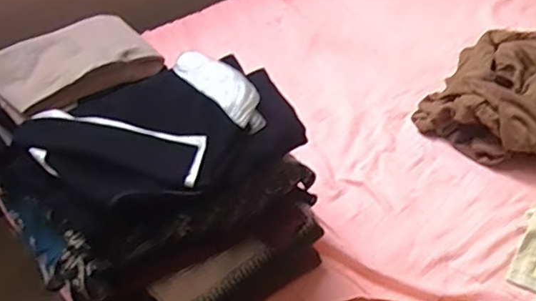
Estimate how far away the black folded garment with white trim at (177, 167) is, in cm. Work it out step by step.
Endpoints: (30, 195), (280, 92)
Physical span: about 29.3 cm
Apparent span = sqrt((280 - 30)^2 + (195 - 92)^2) = 270 px
Focal length: about 540 px
Distance from the camera = focal length * physical span / apparent span = 540 * 29.3 / 270 = 58.6 cm
